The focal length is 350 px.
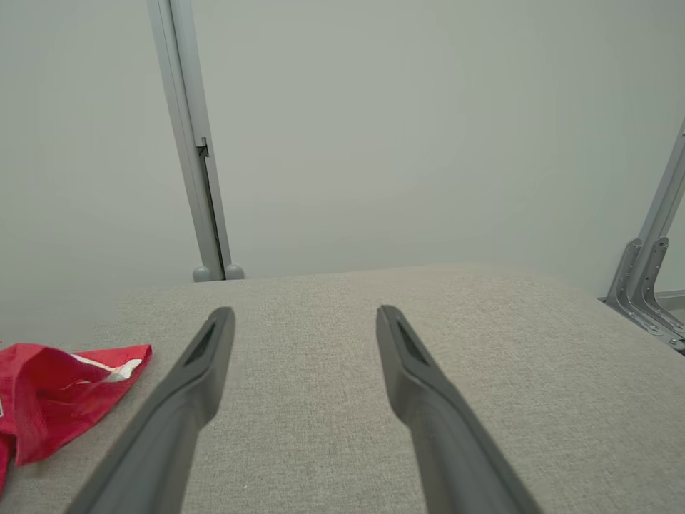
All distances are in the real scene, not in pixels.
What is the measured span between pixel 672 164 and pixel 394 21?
680 millimetres

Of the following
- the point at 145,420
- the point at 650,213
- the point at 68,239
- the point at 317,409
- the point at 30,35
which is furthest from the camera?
the point at 650,213

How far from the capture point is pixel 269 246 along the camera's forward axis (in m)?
0.757

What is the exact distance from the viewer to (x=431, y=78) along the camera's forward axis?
68.1 cm

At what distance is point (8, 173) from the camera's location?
608 millimetres

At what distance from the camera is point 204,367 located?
0.076 m

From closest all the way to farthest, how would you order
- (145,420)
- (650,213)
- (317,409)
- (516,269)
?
(145,420)
(317,409)
(516,269)
(650,213)

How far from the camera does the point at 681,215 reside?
88.8 centimetres

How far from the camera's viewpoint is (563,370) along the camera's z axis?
0.932 ft

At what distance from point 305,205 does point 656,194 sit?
0.786 meters

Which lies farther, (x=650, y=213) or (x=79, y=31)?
(x=650, y=213)

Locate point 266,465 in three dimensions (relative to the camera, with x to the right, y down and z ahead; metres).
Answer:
(-0.044, 0.121, 0.192)

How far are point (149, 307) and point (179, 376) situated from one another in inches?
13.02

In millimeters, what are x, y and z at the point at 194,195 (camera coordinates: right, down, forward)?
(-298, -125, 692)

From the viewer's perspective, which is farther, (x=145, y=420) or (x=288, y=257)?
(x=288, y=257)

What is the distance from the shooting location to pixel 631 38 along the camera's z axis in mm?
711

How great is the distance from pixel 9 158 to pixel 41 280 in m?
0.265

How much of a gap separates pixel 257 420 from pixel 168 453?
180 millimetres

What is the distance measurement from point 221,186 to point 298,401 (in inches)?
21.80

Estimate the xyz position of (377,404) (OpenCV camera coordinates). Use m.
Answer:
(0.024, 0.102, 0.241)

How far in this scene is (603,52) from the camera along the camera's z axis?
713 mm

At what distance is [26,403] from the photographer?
0.166 m

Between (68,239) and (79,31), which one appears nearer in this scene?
(79,31)
